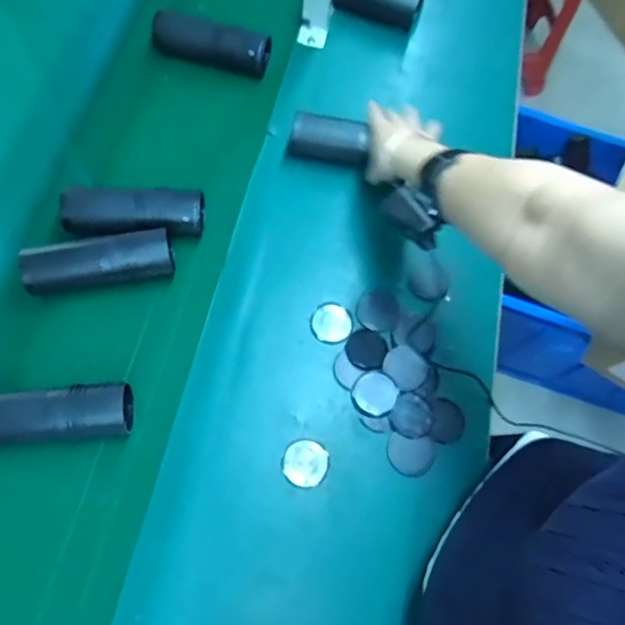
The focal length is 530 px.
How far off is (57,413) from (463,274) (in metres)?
0.486

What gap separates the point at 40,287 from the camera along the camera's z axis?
1.964 feet

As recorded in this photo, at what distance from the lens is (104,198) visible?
2.044ft

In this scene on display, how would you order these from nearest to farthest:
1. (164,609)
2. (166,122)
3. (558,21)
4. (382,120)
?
1. (164,609)
2. (382,120)
3. (166,122)
4. (558,21)

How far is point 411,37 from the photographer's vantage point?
85.5 cm

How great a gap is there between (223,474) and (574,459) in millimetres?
347

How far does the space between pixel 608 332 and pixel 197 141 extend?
2.411ft

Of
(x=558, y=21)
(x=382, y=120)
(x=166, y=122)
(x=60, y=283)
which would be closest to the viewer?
(x=60, y=283)

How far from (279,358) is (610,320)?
35.9 cm

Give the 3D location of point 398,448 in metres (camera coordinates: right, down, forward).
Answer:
(0.095, 0.150, 0.585)

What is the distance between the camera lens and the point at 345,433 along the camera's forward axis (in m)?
0.587

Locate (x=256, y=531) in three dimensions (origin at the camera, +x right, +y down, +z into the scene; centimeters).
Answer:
(-5.9, 23.1, 56.0)

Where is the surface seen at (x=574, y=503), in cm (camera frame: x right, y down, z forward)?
(12.5, 9.1, 25.3)

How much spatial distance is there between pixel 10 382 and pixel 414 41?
769 millimetres

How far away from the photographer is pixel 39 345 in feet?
2.093

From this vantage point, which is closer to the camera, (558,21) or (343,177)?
(343,177)

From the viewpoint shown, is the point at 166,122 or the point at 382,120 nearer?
the point at 382,120

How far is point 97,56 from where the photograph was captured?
0.824 meters

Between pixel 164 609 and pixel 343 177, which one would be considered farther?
pixel 343 177

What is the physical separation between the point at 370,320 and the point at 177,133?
1.607ft

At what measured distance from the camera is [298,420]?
0.586m

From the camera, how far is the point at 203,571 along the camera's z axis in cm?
53.8

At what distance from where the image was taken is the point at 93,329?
647mm
